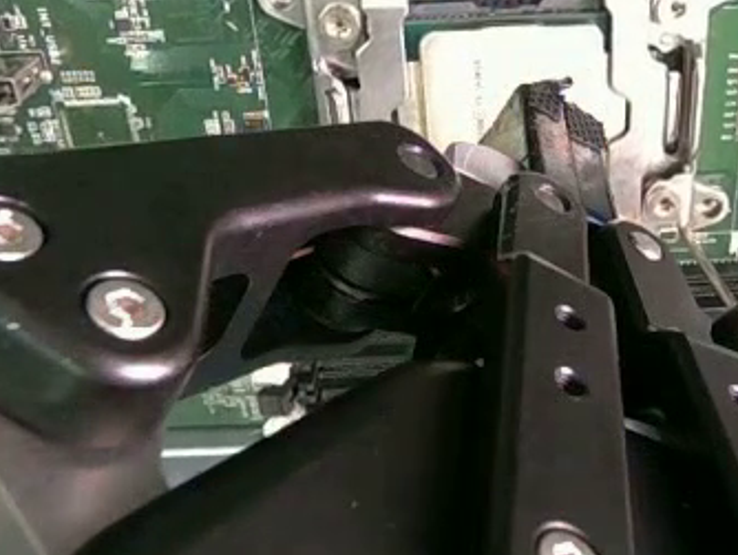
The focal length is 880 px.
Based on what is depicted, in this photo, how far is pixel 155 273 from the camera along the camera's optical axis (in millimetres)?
81

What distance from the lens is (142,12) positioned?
18.6 centimetres

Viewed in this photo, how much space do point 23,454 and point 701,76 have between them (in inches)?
5.90

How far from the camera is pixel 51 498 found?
72 mm

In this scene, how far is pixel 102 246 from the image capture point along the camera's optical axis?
81 millimetres

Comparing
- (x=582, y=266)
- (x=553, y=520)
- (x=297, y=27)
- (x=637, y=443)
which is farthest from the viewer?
(x=297, y=27)

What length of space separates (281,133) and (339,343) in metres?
0.027

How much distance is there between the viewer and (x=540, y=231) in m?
0.120

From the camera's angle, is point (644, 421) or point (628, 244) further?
point (628, 244)

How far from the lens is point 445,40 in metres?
0.175

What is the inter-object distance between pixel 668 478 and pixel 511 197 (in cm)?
5.0

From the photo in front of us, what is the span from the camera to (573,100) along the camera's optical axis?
0.592 ft

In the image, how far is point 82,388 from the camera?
7.1 centimetres

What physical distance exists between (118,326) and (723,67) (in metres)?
0.152

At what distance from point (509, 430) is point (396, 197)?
1.67 inches

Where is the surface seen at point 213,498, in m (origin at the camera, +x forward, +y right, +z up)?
(0.071, -0.012, -0.017)

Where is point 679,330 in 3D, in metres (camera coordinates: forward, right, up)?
(0.109, 0.040, -0.007)

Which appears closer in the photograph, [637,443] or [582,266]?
[637,443]

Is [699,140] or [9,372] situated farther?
[699,140]

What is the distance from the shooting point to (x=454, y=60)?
0.583 ft

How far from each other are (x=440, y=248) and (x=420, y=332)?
0.038 feet

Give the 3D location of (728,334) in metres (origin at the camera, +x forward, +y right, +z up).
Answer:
(0.116, 0.049, -0.008)

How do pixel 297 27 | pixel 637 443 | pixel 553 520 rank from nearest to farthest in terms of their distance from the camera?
pixel 553 520
pixel 637 443
pixel 297 27
